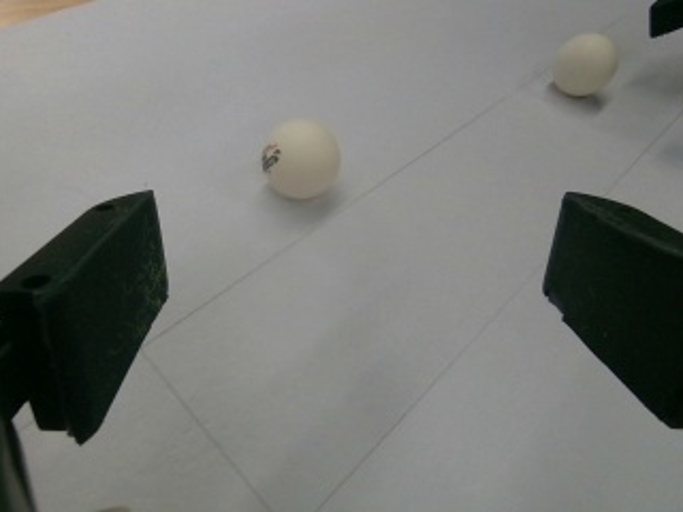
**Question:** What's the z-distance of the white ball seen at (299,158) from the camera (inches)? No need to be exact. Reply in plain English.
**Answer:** Measured from the camera, the white ball seen at (299,158) is 9 in away.

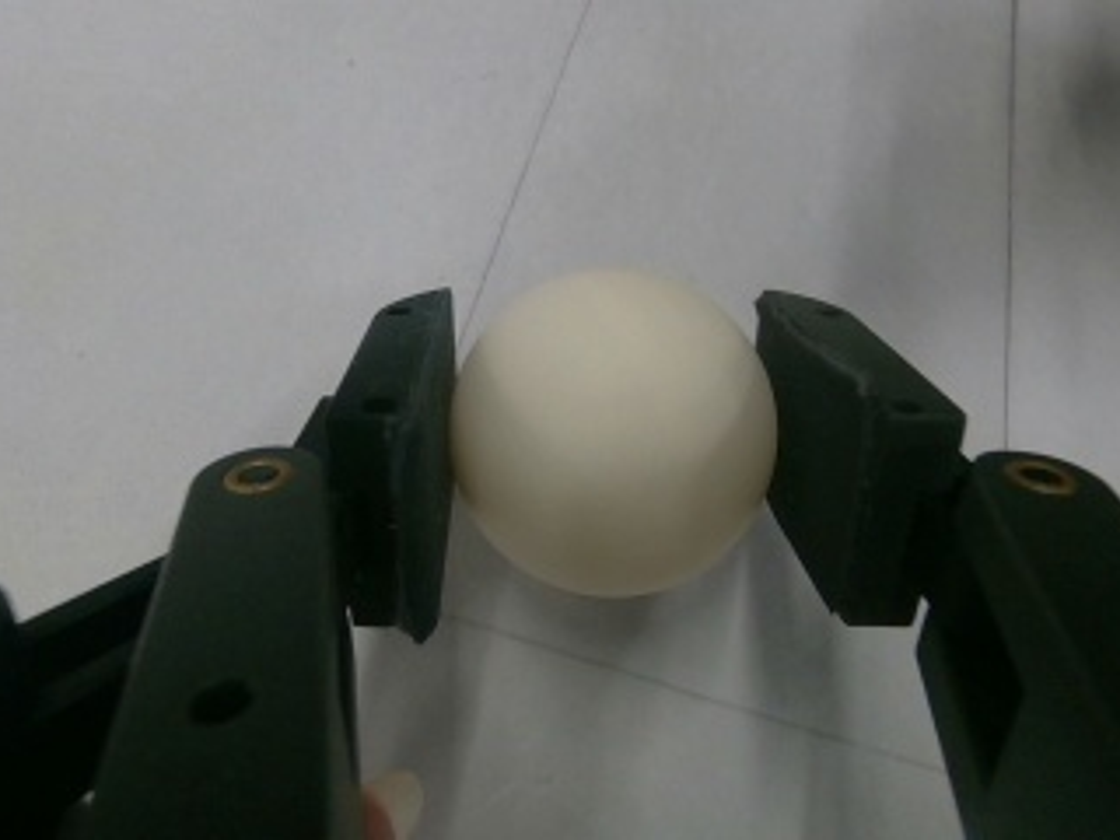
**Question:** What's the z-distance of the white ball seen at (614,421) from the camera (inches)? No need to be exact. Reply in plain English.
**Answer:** Measured from the camera, the white ball seen at (614,421) is 3 in away.

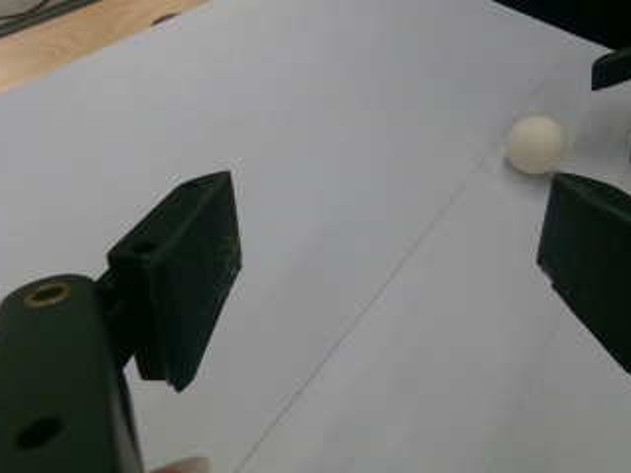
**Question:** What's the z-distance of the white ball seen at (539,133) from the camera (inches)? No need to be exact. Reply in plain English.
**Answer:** Measured from the camera, the white ball seen at (539,133) is 11 in away.

